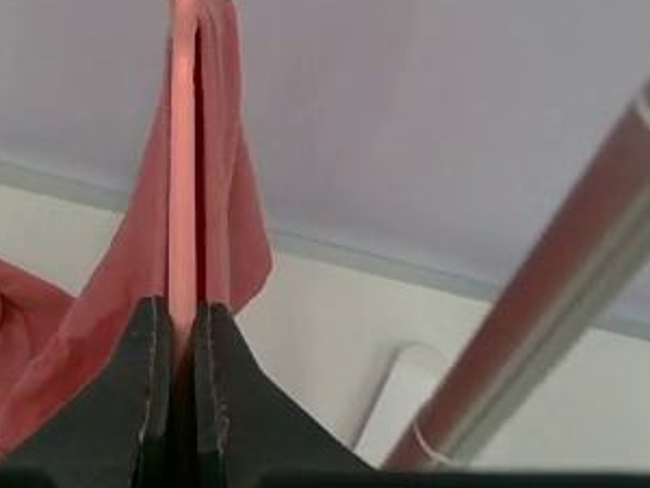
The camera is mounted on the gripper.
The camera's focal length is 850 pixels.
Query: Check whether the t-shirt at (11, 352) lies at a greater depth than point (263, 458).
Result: Yes.
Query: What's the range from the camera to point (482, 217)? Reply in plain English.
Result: I'd say 0.602 metres.
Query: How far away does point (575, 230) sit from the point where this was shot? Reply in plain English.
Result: Its depth is about 0.191 metres.
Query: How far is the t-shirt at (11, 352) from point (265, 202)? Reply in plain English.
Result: ~0.210 metres
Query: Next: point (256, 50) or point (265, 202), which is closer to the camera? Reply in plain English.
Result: It's point (256, 50).
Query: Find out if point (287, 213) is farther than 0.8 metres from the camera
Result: No.
